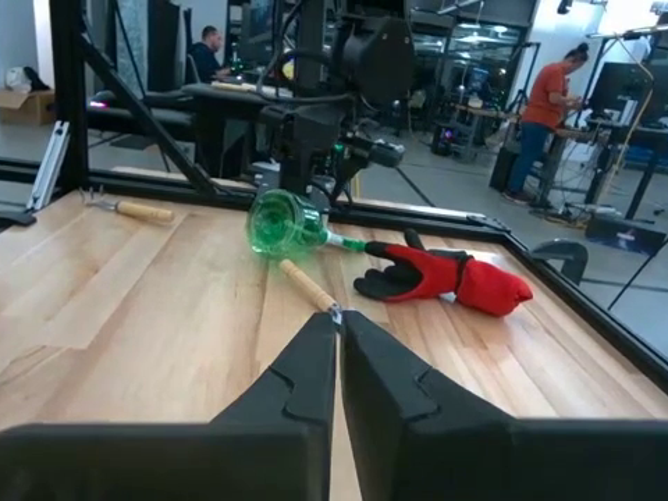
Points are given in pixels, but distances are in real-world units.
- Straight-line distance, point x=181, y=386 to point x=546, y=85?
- 515.8 cm
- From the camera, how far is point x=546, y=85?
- 465.3 cm
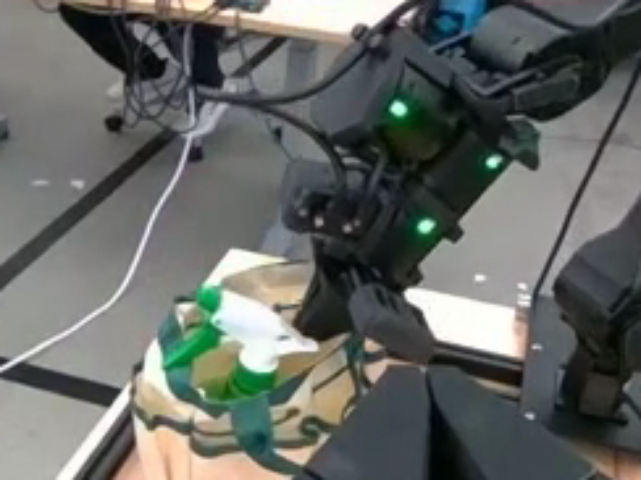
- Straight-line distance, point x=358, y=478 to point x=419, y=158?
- 46.3 cm
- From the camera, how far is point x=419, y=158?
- 52.8 cm
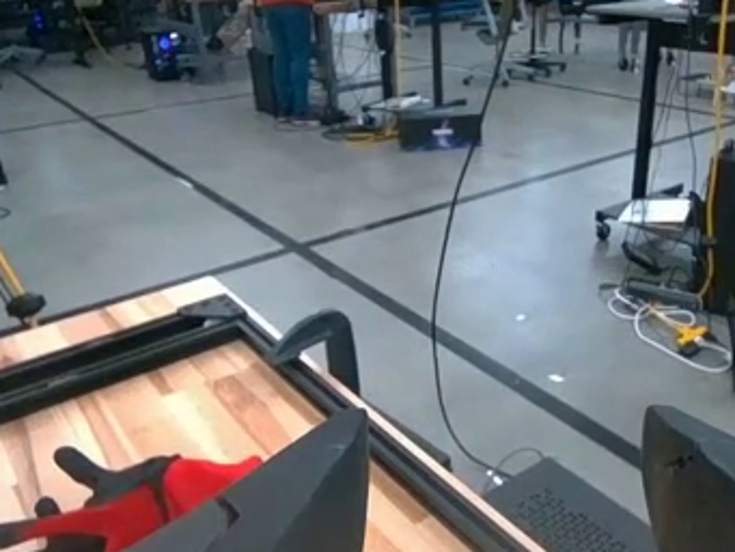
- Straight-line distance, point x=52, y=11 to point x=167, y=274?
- 519.0 cm
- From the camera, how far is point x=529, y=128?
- 506.4 cm
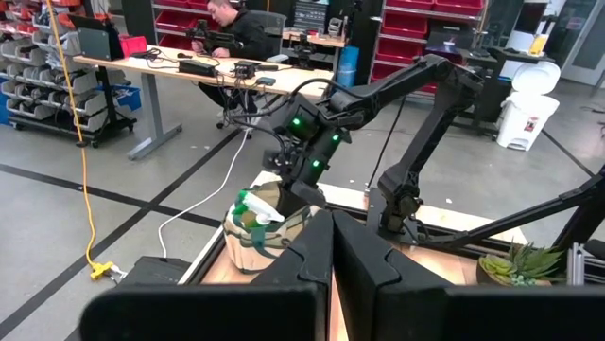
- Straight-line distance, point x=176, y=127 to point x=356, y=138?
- 190.5 cm
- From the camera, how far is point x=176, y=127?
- 308.7 cm
